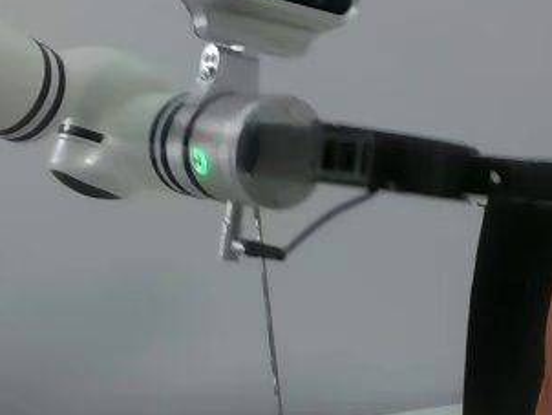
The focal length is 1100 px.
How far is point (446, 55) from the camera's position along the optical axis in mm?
889

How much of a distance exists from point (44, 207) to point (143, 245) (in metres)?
0.080

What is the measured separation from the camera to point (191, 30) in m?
0.849

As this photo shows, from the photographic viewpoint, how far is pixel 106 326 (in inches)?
33.29

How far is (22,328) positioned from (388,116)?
32.9 centimetres

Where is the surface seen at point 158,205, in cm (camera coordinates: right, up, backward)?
(-9.1, 0.1, -85.0)

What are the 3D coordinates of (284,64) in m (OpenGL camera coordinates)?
(0.006, 0.111, -0.864)

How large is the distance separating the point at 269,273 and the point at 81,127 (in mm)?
343

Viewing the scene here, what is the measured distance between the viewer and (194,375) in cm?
86.1

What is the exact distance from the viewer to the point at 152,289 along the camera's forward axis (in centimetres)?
85.2

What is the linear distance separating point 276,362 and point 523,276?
545 mm

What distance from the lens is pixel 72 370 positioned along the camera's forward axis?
0.841m

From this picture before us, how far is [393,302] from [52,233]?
0.909ft

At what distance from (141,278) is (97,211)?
0.062m

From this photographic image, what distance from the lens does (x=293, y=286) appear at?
87.6 cm

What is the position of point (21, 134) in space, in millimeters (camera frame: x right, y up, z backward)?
(-129, 37, -558)

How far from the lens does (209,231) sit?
2.821ft

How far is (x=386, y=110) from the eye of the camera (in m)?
0.882
